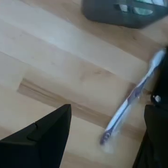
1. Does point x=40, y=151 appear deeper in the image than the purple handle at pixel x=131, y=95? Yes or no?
No
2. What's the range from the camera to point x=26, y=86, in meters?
The camera is 0.230 meters from point x=26, y=86.
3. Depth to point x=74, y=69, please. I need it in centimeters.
Roughly 24.1 centimeters from the viewpoint.
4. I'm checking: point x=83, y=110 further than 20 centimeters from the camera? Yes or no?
Yes
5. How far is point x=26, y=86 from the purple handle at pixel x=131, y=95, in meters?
My estimate is 0.167 meters.
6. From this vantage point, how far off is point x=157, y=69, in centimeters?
Its depth is about 25.0 centimeters.
